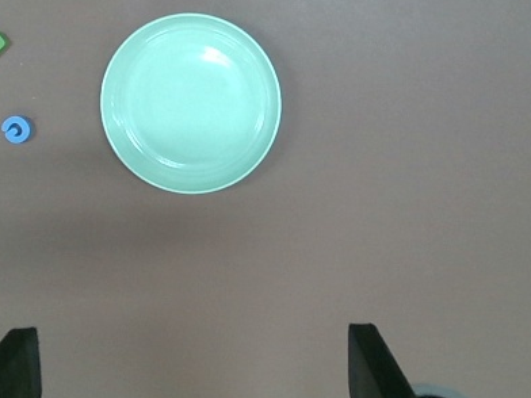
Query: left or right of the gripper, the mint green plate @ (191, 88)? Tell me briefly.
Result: I'm going with left.
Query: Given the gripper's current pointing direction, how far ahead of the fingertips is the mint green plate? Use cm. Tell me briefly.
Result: Something like 44.2 cm.
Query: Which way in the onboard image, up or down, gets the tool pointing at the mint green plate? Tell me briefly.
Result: Up, as the camera sees it.
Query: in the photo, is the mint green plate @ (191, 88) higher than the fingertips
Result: Yes.
